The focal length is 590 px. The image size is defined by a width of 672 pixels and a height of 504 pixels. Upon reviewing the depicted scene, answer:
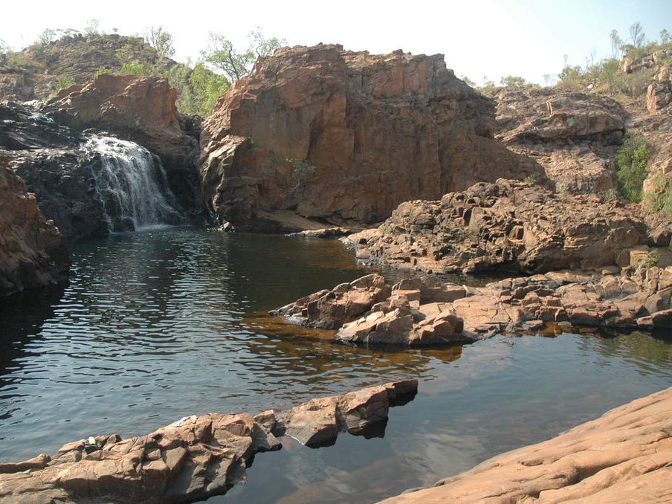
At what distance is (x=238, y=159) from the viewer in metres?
54.0

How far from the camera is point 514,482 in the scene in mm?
7859

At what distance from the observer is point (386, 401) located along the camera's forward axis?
13863mm

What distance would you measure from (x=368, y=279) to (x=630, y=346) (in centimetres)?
970

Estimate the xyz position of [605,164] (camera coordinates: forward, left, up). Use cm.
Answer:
(6219, -2830, 918)

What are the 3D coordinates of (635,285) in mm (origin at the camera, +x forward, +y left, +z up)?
(26372, -13314, -1505)

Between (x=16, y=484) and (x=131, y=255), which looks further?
(x=131, y=255)

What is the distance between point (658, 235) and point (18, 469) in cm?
3134

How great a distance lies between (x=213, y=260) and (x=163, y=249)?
5076 millimetres

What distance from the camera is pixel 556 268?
105 feet

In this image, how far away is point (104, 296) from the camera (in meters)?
25.1

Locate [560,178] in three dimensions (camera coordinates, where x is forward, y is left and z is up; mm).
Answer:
(61332, -23251, 7682)

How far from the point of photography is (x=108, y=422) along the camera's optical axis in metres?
13.0

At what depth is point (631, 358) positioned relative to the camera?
19106mm

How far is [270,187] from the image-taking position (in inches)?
2160

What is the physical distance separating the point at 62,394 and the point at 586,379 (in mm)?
14281

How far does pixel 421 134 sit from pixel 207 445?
1990 inches

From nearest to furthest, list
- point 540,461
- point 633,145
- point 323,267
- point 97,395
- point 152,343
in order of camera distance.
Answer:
1. point 540,461
2. point 97,395
3. point 152,343
4. point 323,267
5. point 633,145

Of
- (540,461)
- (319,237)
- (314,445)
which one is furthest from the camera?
(319,237)

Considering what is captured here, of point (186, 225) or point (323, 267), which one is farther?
point (186, 225)

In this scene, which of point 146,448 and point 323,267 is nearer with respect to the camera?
point 146,448

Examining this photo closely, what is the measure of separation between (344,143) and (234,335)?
39.4 m

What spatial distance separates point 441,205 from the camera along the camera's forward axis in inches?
1645
